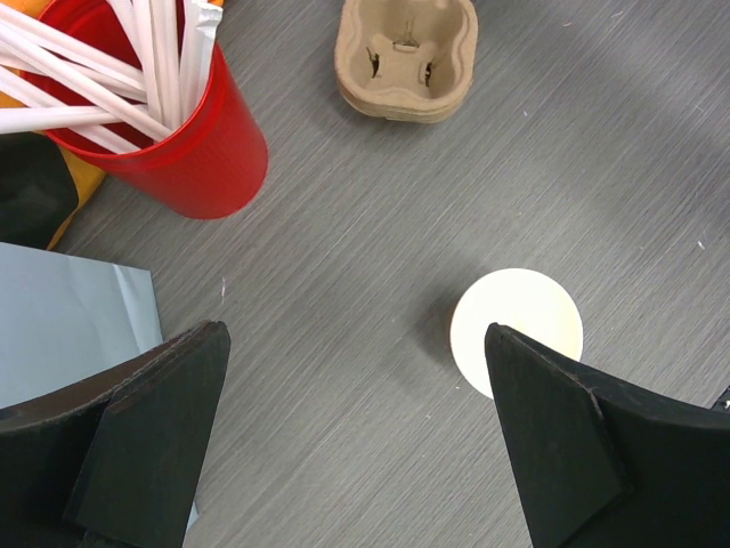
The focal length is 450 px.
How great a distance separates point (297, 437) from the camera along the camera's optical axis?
1.223ft

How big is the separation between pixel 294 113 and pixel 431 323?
0.722ft

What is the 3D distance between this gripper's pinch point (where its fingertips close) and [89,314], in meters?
0.204

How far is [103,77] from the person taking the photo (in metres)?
0.268

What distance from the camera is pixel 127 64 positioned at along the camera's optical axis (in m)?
0.298

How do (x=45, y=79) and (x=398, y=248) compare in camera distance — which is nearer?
(x=45, y=79)

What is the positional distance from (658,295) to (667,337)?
37mm

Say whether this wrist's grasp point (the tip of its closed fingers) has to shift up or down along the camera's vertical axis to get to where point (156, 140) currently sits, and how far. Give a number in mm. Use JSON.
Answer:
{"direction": "up", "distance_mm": 110}

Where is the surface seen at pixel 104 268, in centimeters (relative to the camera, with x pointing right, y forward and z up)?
(-18.2, 30.9, 0.5)

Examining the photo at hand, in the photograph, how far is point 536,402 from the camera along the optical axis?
107mm

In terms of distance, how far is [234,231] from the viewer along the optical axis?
0.386 meters

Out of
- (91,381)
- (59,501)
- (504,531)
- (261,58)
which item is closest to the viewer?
(59,501)

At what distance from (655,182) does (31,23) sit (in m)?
0.467

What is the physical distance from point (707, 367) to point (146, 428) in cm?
45.3

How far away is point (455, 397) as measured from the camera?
0.379m

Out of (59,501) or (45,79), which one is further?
(45,79)

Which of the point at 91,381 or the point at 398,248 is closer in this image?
the point at 91,381

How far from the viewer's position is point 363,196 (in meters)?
0.391

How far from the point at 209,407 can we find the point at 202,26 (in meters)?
0.169

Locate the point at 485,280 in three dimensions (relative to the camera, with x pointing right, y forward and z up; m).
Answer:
(0.079, 0.295, -0.003)

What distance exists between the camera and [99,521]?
0.077 metres

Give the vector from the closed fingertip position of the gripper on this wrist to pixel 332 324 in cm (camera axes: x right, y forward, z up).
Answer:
(-2.5, 23.2, -2.3)

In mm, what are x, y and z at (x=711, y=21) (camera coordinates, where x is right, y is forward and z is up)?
(320, 412, 236)

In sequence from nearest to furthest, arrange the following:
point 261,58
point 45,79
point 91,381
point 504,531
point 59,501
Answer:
point 59,501
point 91,381
point 45,79
point 504,531
point 261,58

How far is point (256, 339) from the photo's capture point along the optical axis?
0.379 metres

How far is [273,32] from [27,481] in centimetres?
42.4

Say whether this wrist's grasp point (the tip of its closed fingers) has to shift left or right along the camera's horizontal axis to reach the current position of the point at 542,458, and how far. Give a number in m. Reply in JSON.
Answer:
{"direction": "right", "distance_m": 0.045}
